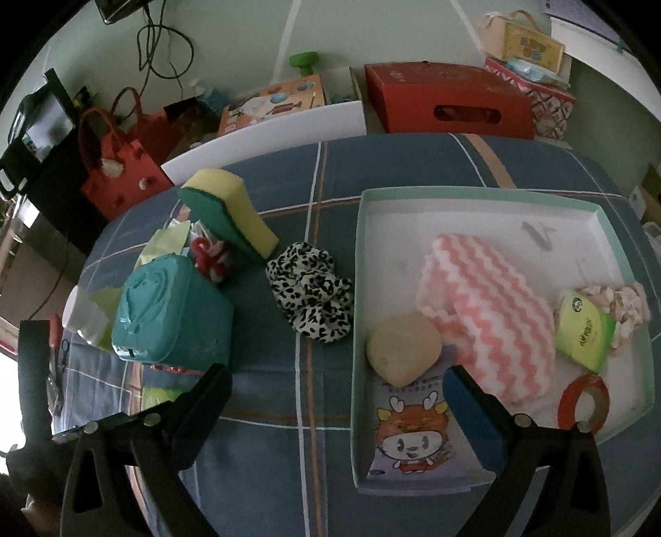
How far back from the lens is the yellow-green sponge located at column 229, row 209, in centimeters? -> Looks like 17.5cm.
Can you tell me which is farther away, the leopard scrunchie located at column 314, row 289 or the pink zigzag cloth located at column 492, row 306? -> My answer is the leopard scrunchie.
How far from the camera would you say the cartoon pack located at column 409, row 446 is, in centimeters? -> About 11.4cm.
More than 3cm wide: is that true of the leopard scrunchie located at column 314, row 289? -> yes
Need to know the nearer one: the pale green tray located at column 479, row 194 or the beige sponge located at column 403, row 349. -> It's the beige sponge.
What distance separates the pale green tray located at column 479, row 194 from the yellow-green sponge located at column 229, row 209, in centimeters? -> Best guess: 22.2cm.
